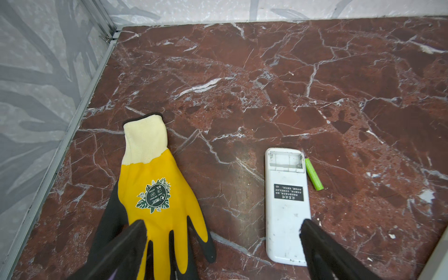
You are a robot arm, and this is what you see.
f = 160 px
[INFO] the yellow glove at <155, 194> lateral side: left
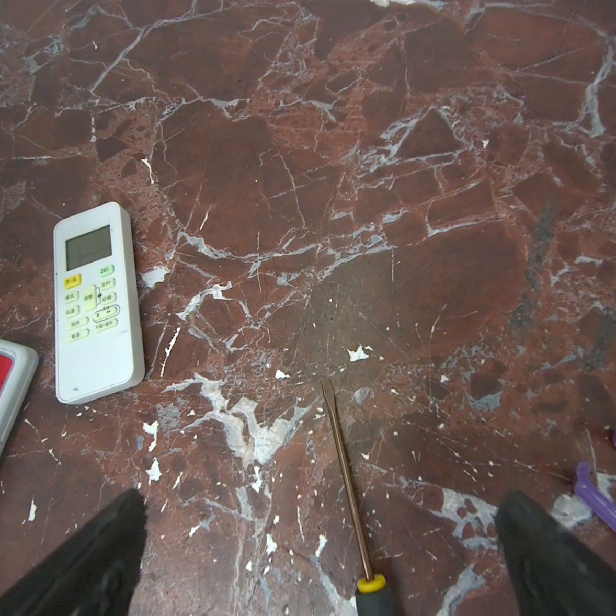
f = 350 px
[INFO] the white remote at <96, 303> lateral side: left
